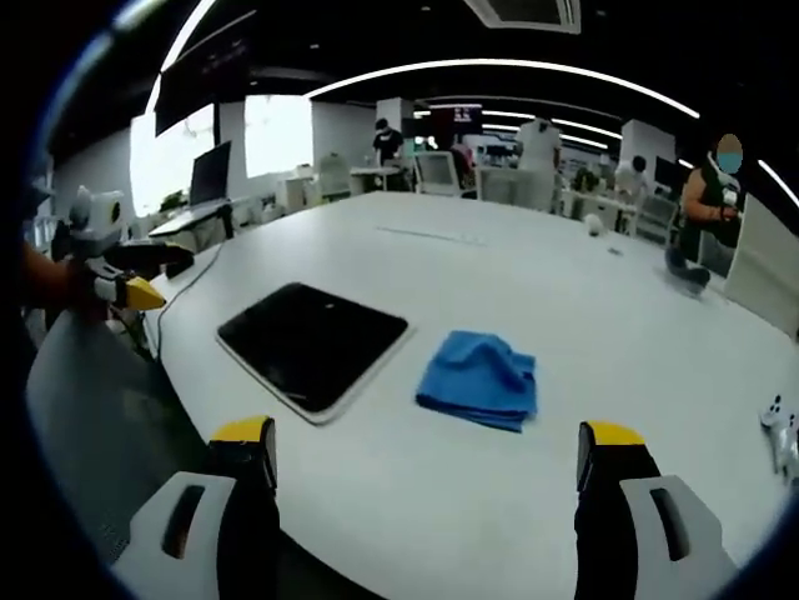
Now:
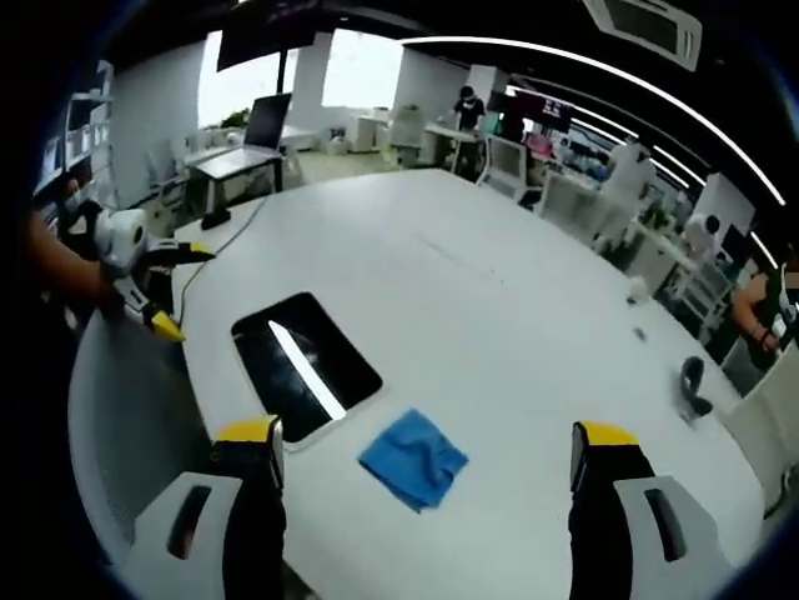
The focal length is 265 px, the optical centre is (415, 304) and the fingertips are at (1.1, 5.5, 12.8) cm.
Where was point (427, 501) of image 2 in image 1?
[523, 409]
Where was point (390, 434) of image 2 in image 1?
[441, 357]
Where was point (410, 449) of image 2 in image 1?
[471, 363]
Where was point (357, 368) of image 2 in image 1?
[375, 321]
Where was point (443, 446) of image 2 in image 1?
[506, 348]
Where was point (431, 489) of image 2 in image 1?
[518, 395]
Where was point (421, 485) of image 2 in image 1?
[504, 395]
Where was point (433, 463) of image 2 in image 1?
[507, 362]
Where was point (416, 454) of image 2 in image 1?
[481, 363]
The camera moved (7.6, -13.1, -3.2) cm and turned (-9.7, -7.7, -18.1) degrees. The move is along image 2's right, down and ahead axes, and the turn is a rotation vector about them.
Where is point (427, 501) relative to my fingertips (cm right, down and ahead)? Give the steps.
Match in image 1: (523, 409)
Lens distortion: too large to triangulate
Depth ≈ 23.3 cm
Right of the camera ≈ 1.3 cm
Down from the camera ≈ 21.9 cm
Offset = (right, down, depth) - fingertips = (1.3, 21.9, 23.3) - (1.1, 5.5, 12.8) = (0.2, 16.4, 10.5) cm
Would the fingertips close on that exact spot? no
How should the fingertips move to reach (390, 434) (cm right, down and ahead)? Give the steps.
Match in image 1: (441, 357)
Lens distortion: too large to triangulate
Depth ≈ 28.6 cm
Right of the camera ≈ -3.0 cm
Down from the camera ≈ 15.4 cm
Offset = (right, down, depth) - fingertips = (-3.0, 15.4, 28.6) - (1.1, 5.5, 12.8) = (-4.1, 9.9, 15.8) cm
Would the fingertips close on that exact spot? no
